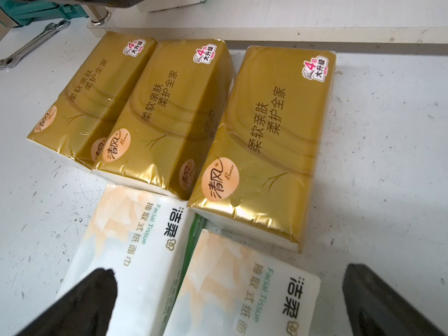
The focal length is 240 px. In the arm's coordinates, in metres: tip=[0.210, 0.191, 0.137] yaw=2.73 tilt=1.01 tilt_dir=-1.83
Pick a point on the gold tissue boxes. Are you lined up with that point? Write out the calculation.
Gold tissue boxes: at (165, 115)
Spot straight below the gripper: (252, 288)
Offset right in the image ≈ -0.070 m
Offset up in the image ≈ 0.127 m
Image right, in the arm's axes = (cos(yaw), sin(yaw)) = (cos(2.73), sin(2.73)) = (-0.916, 0.400)
Image up, in the arm's axes = (-sin(yaw), cos(yaw)) = (-0.400, -0.916)
Move = offset right × image right + offset up × image up = -0.070 × (-0.916, 0.400) + 0.127 × (-0.400, -0.916) = (0.013, -0.144) m
Target = tip + move = (0.210, 0.191) + (0.013, -0.144) = (0.223, 0.047) m
Distance to move = √(0.013² + (-0.144)²) = 0.145 m
Lined up (within 0.02 m)? 0.145 ≥ 0.02, so no
